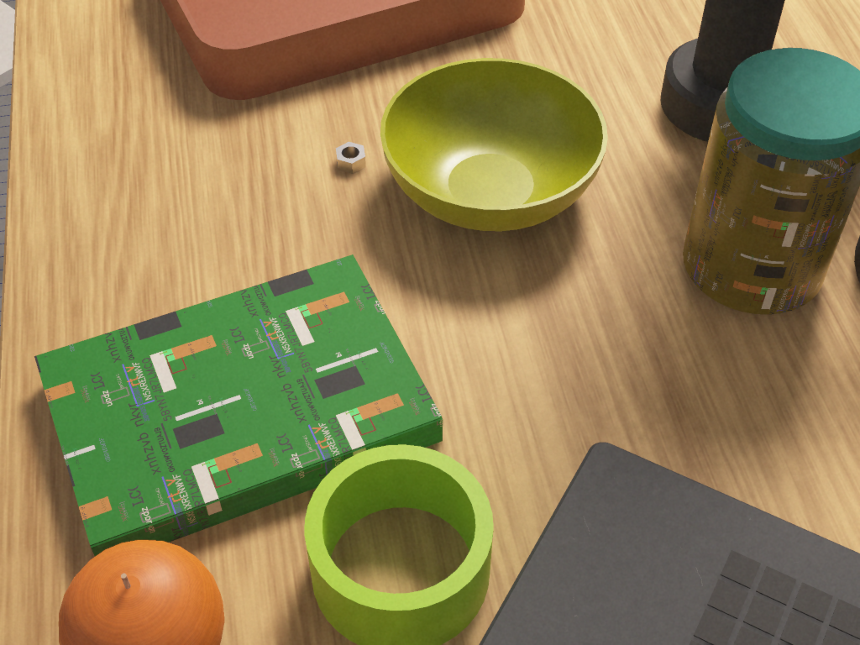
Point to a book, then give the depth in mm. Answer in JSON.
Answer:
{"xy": [231, 404], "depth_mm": 672}

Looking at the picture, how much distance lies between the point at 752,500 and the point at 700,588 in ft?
0.234

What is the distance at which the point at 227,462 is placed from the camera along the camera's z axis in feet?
2.126

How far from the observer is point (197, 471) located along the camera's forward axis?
2.113 feet

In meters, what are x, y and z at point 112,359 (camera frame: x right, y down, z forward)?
(-0.183, 0.021, 0.693)

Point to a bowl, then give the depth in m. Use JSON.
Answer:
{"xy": [493, 143], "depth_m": 0.836}

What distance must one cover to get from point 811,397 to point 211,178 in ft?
1.366

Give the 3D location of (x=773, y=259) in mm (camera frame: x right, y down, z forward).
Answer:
(200, -36, 698)

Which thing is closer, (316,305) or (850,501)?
(850,501)

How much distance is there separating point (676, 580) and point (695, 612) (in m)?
0.019

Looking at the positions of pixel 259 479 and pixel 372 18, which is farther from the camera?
pixel 372 18

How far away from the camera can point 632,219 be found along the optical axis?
79.6 cm

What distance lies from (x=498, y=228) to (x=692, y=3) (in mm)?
322

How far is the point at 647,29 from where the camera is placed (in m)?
0.927

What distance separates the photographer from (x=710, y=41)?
2.647ft

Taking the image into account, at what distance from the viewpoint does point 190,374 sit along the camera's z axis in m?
0.686

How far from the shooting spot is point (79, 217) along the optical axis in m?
0.797

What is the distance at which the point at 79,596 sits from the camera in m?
0.551

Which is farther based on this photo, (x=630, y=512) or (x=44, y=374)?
(x=44, y=374)
